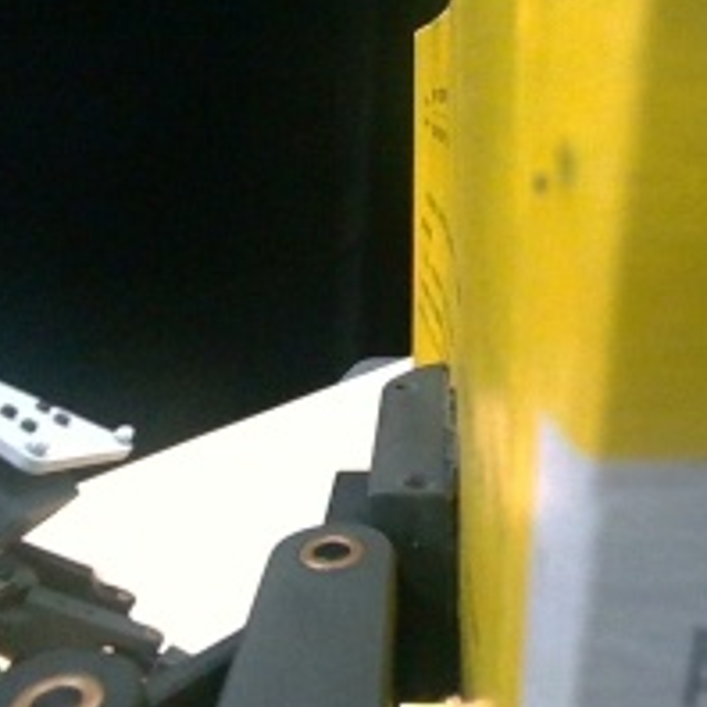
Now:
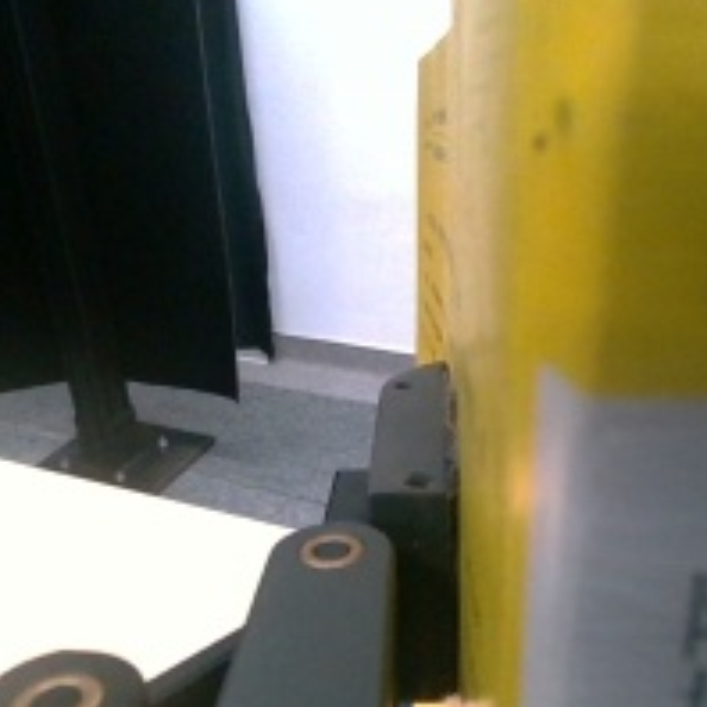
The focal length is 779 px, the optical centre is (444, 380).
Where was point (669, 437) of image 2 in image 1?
moved
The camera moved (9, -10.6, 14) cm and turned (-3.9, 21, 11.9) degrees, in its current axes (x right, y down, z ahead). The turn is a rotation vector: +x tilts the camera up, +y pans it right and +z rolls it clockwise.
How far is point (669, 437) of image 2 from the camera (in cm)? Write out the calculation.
Same point in image 1: it moved, so can't triangulate
Estimated depth: about 3.6 cm
